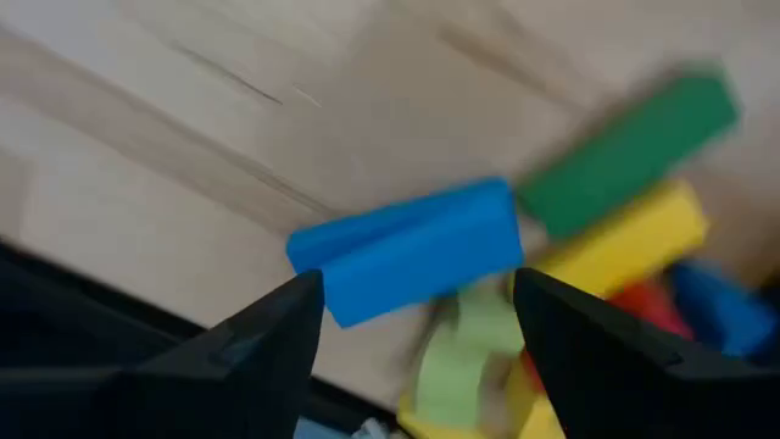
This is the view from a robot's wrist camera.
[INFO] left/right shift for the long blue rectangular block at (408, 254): 4 millimeters left
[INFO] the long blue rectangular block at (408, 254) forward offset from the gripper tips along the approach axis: 31 millimeters
